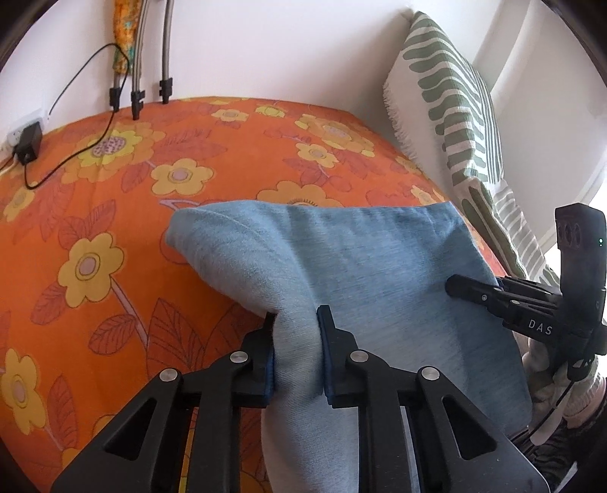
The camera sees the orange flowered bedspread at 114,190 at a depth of 7 inches.
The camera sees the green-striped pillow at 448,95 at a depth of 15 inches.
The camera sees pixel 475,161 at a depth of 19 inches.
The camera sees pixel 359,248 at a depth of 6 inches.
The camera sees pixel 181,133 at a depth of 11 inches.
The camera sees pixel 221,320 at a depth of 6 inches.
